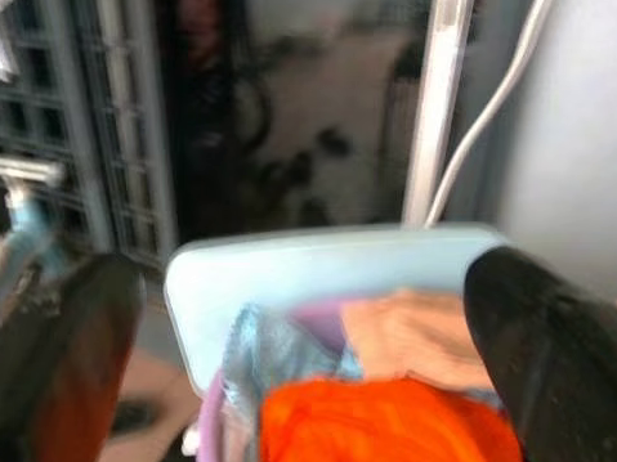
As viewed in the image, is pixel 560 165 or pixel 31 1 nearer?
pixel 560 165

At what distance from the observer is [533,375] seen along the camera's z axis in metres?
0.080

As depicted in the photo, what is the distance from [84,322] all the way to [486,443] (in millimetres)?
444

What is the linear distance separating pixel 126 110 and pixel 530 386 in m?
1.208

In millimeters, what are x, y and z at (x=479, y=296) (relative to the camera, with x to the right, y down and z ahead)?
(33, 13, 102)

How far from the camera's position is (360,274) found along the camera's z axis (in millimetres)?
586

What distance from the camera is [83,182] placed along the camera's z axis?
1249 mm

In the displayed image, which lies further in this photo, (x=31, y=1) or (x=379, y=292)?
(x=31, y=1)

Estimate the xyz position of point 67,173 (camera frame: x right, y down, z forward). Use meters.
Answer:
(-0.607, -0.146, 1.278)

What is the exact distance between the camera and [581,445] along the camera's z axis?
7.0 cm

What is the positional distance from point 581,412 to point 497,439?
435 mm

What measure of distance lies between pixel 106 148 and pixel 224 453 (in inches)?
38.57

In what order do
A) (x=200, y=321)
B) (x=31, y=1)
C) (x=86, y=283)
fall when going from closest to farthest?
(x=86, y=283) → (x=200, y=321) → (x=31, y=1)

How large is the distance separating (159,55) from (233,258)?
69.7cm

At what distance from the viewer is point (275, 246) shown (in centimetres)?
56.9

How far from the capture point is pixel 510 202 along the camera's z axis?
96.5 cm

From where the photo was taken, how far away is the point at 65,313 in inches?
2.72

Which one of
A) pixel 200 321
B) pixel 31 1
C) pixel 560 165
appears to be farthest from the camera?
pixel 31 1

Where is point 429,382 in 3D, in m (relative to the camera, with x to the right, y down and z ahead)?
(0.113, 0.143, 0.492)

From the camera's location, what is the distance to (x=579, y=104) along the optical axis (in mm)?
874

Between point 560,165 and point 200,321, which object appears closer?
point 200,321

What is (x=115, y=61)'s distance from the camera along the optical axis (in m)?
1.123
